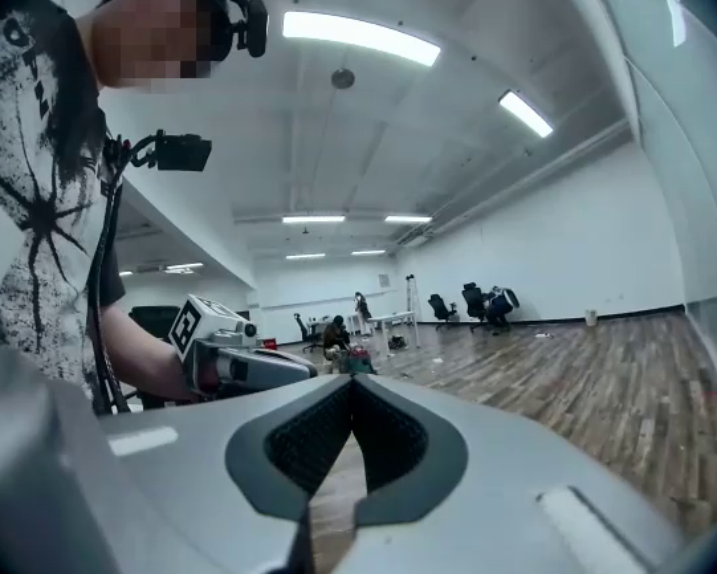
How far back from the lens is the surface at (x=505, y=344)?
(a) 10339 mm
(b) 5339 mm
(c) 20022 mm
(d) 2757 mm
(d) 2757 mm
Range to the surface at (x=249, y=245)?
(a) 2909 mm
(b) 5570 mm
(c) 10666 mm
(b) 5570 mm
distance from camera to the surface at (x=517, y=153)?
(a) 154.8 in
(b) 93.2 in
(b) 93.2 in
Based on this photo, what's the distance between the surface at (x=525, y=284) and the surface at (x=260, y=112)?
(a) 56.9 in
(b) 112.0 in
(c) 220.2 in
(c) 220.2 in
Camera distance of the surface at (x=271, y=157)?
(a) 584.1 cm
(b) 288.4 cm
(b) 288.4 cm
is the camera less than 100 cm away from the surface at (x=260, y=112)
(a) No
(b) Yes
(a) No
